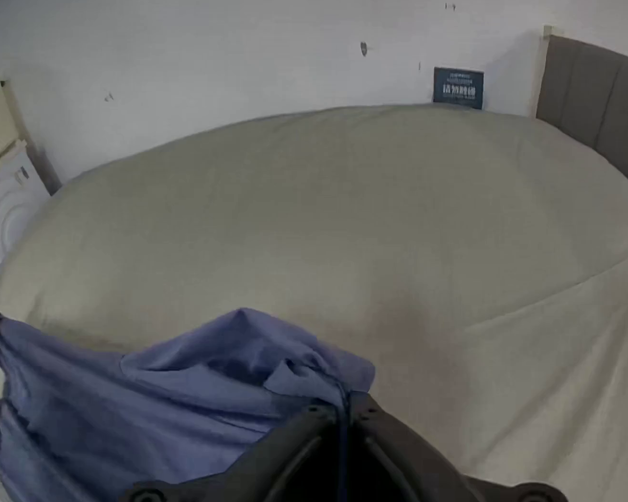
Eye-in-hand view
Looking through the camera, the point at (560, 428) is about 5 in away.
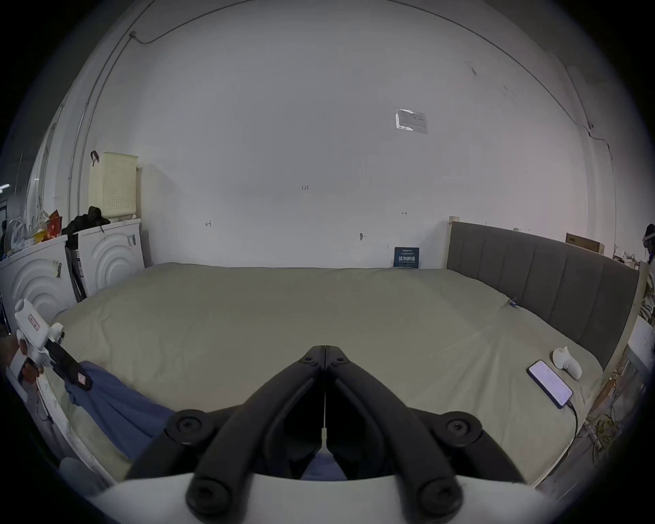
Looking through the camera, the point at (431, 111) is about 37 in away.
